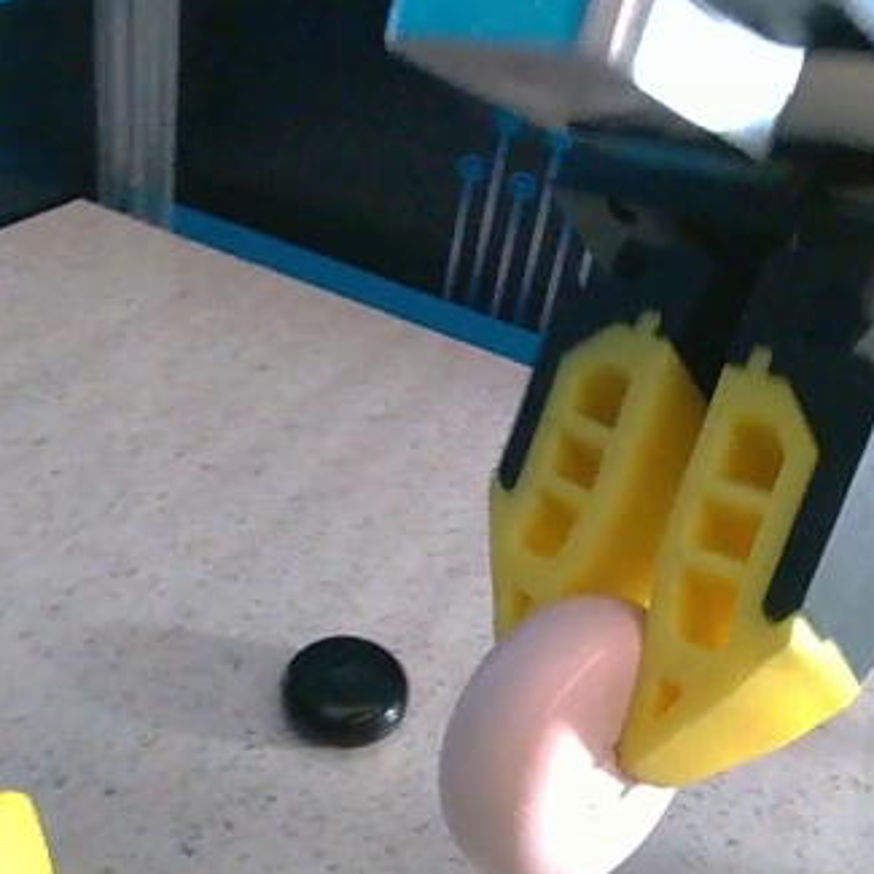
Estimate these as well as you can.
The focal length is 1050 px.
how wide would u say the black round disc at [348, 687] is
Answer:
roughly 48 millimeters
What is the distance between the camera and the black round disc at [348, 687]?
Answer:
About 396 millimeters.
